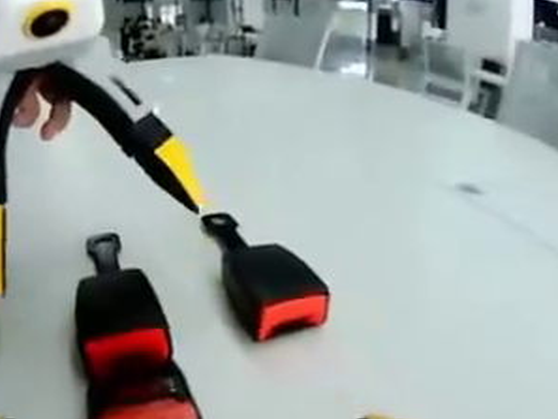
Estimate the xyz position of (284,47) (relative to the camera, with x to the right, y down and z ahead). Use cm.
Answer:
(5.6, -68.8, 161.3)

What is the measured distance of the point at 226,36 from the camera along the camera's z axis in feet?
17.39

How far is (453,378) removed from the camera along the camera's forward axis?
215mm

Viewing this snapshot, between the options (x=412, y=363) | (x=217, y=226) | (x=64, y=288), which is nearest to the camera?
(x=412, y=363)

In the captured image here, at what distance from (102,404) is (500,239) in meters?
0.40

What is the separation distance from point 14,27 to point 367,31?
6.24 metres

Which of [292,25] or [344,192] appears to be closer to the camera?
[344,192]

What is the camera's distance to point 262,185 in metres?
0.44

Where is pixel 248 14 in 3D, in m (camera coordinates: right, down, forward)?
(-0.294, -3.030, 5.655)

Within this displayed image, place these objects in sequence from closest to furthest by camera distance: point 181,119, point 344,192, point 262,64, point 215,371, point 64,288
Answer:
point 215,371 → point 64,288 → point 344,192 → point 181,119 → point 262,64

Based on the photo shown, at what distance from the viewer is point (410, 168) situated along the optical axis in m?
0.53

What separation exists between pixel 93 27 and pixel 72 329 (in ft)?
0.60

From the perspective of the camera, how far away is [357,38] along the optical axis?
5.64 metres

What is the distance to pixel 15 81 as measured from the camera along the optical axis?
0.19 metres

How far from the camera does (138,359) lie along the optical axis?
6.99 inches

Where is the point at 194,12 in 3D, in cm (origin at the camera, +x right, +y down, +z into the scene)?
(-112.3, -309.8, 556.0)

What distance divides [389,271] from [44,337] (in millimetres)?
258

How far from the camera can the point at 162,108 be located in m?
0.76

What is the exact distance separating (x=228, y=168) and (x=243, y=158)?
0.130 feet

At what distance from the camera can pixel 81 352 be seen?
17.3cm

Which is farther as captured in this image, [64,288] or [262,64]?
[262,64]

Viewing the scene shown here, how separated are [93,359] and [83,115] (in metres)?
0.66

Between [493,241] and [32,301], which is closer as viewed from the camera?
[32,301]
